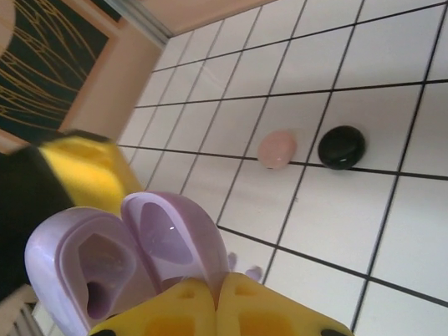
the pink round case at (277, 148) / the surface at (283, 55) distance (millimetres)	178
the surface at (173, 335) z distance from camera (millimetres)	70
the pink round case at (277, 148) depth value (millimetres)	399
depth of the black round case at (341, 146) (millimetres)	341
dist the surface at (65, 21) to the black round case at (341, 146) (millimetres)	677
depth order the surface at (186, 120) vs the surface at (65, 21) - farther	surface at (65, 21)
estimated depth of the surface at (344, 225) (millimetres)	324
